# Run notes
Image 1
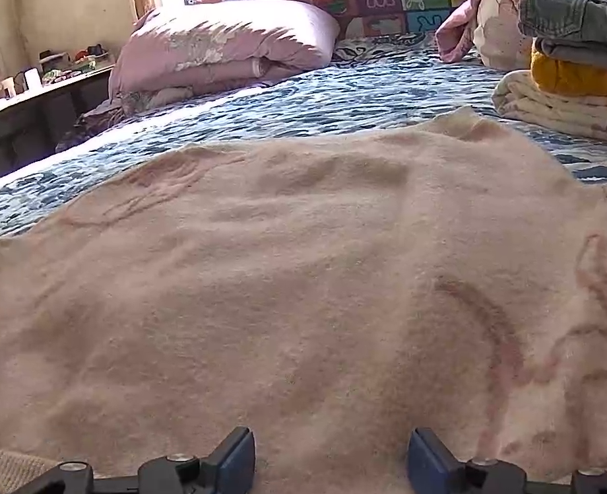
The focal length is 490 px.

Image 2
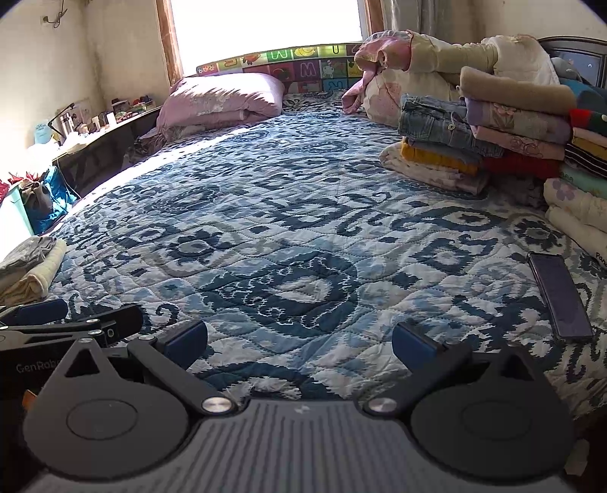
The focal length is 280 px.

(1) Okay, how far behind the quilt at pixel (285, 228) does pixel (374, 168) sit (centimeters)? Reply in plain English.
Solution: Pixel (374, 168) is farther from the camera than the quilt at pixel (285, 228) by 17.2 cm.
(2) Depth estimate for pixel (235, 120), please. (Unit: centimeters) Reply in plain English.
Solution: Along the camera's viewing axis, pixel (235, 120) is 131.4 cm out.
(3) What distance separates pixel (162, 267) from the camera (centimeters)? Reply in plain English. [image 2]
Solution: The photo places pixel (162, 267) at a depth of 42.7 cm.
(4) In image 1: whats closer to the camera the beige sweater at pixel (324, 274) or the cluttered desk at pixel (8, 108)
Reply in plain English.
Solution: Of the beige sweater at pixel (324, 274) and the cluttered desk at pixel (8, 108), the shallower in depth is the beige sweater.
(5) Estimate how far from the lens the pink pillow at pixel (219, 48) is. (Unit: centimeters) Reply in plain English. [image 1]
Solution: The photo places the pink pillow at pixel (219, 48) at a depth of 134.0 cm.
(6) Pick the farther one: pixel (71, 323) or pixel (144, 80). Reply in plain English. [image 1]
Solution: Of the pair pixel (71, 323) and pixel (144, 80), the one farther out is pixel (144, 80).
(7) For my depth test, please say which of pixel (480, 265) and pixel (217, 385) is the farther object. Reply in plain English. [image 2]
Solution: From the camera's viewpoint, the farther of pixel (480, 265) and pixel (217, 385) is pixel (480, 265).
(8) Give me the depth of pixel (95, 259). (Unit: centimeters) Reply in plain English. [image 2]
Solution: Pixel (95, 259) is at a depth of 48.3 cm.
